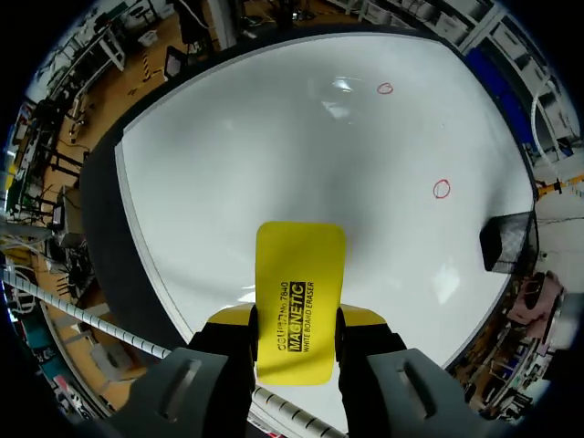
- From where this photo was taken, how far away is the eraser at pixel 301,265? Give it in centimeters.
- Estimated at 9.3 centimeters.
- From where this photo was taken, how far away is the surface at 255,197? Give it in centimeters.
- Estimated at 18.1 centimeters.
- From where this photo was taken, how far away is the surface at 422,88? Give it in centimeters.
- Estimated at 21.1 centimeters.
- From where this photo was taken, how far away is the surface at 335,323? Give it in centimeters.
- Estimated at 8.9 centimeters.
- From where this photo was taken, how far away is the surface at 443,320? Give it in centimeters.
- Estimated at 18.1 centimeters.
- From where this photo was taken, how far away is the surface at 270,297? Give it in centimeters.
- Estimated at 9.0 centimeters.
